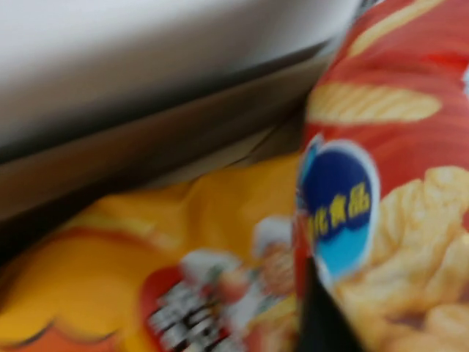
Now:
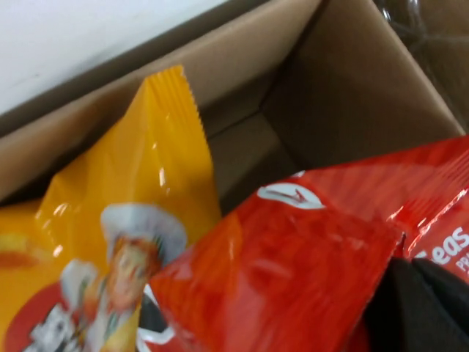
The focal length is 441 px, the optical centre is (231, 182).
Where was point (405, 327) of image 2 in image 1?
on the gripper
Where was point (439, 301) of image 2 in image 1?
on the gripper
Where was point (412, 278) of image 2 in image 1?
on the gripper
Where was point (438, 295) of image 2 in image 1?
on the gripper
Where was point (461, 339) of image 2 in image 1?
on the gripper
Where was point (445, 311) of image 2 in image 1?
on the gripper
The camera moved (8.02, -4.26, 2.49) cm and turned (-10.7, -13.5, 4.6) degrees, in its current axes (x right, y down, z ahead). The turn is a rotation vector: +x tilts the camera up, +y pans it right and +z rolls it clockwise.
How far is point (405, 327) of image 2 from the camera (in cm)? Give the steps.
In image 1: it moves with the camera, so can't triangulate
Depth by eye ≈ 8.0 cm
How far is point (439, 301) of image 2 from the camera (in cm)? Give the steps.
In image 1: it moves with the camera, so can't triangulate
Depth by eye ≈ 9.3 cm
